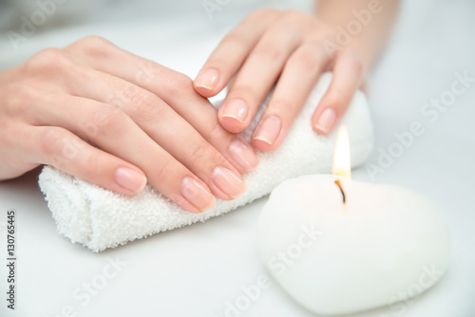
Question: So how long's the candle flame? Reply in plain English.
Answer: I'd guess 30 mm.

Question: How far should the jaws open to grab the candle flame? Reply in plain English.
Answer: My estimate is 9 mm.

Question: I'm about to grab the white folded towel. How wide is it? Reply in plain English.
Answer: I'd put it at 56 mm.

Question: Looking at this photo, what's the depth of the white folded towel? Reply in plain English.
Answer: 407 mm from the camera.

